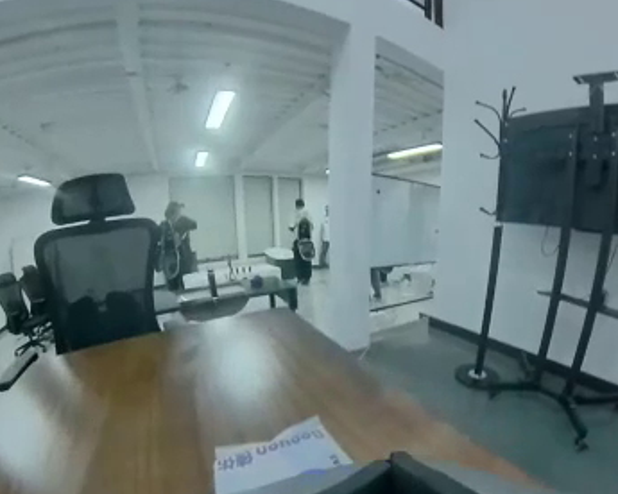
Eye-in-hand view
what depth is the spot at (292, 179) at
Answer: 19.7 ft
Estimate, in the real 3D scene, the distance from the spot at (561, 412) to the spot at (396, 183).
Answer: 7.7 ft
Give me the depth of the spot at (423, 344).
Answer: 6.3 ft
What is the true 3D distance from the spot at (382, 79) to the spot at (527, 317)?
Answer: 9.2 ft
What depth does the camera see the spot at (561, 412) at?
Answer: 2.7 ft
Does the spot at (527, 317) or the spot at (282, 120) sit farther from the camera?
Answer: the spot at (282, 120)
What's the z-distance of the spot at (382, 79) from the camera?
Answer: 9.4 ft
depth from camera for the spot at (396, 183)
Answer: 8.5 ft
